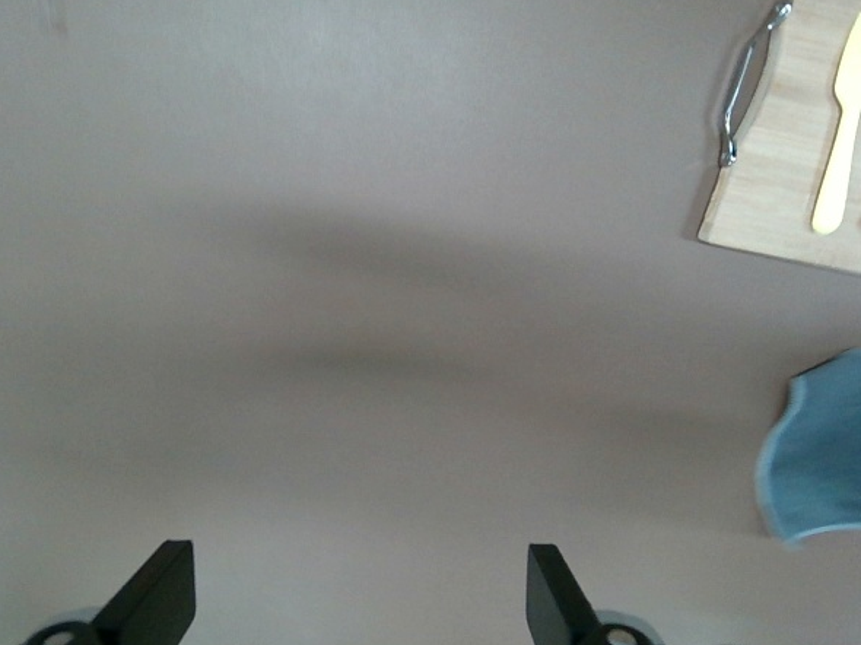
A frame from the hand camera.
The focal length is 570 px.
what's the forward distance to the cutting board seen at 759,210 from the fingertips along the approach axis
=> around 30.1 centimeters
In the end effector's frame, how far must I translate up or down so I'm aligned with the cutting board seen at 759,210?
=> up 14.1 centimeters
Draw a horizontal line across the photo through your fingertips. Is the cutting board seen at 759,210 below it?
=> no
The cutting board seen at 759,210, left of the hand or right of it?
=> right
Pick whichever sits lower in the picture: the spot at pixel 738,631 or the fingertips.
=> the spot at pixel 738,631
